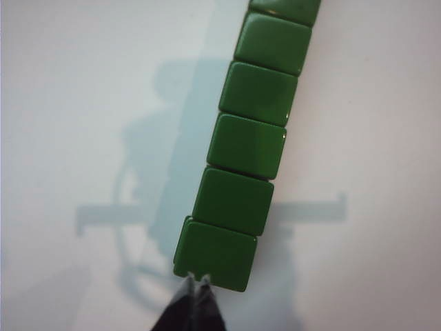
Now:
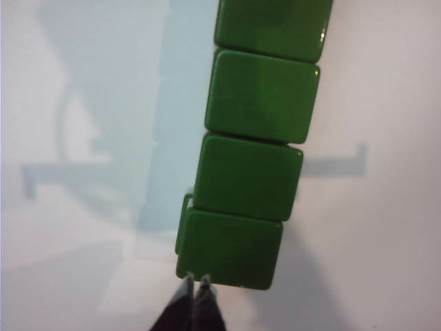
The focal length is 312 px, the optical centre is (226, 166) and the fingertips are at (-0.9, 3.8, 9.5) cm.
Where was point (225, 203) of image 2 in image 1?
[216, 217]
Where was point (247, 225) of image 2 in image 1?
[231, 236]
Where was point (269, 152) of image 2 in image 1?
[250, 183]
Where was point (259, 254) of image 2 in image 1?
[238, 260]
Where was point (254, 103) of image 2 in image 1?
[242, 148]
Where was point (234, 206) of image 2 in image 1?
[222, 221]
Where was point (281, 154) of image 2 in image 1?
[259, 185]
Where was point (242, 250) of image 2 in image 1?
[226, 256]
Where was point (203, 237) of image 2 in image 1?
[198, 243]
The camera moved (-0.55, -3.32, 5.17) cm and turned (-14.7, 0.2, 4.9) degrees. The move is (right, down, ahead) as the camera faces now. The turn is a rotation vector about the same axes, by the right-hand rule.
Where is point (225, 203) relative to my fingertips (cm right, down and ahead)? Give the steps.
Same point in image 1: (216, 217)
Lens distortion: small
With the camera's turn undone = (216, 217) rotated by (14.7, -0.2, -4.9) degrees = (216, 137)
Disparity in y = 137 − 203 = -66 px
Pixels from centre = 137 − 166 = -29 px
Depth = (focal length × move down − pixels from centre × move ahead) / disparity = (312 × (-3.32) − (-29) × 5.17) / (-66) = (-1035.84 − (-149.93)) / (-66) = -885.91 / (-66) = 13.4 cm
Right of the camera = (x − centre x) × depth / focal length = (225 − 226) × 13.4 / 312 = 0.0 cm
Down from the camera = (y − centre y) × depth / focal length = (203 − 166) × 13.4 / 312 = 1.6 cm
Offset = (right, down, depth) − fingertips = (0.0, 1.6, 13.4) − (-0.9, 3.8, 9.5) = (0.9, -2.2, 3.9) cm
Would the fingertips close on that exact spot? no
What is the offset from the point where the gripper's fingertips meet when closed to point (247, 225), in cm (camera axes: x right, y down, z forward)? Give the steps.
Same point in image 1: (231, 236)
Lens distortion: small
With the camera's turn undone = (231, 236) rotated by (14.7, -0.2, -4.9) degrees = (232, 154)
Disparity in y = 154 − 225 = -71 px
Pixels from centre = 154 − 166 = -12 px
Depth = (focal length × move down − pixels from centre × move ahead) / disparity = (312 × (-3.32) − (-12) × 5.17) / (-71) = (-1035.84 − (-62.04)) / (-71) = -973.8 / (-71) = 13.7 cm
Right of the camera = (x − centre x) × depth / focal length = (247 − 226) × 13.7 / 312 = 0.9 cm
Down from the camera = (y − centre y) × depth / focal length = (225 − 166) × 13.7 / 312 = 2.6 cm
Offset = (right, down, depth) − fingertips = (0.9, 2.6, 13.7) − (-0.9, 3.8, 9.5) = (1.8, -1.2, 4.2) cm
Would the fingertips close on that exact spot? no
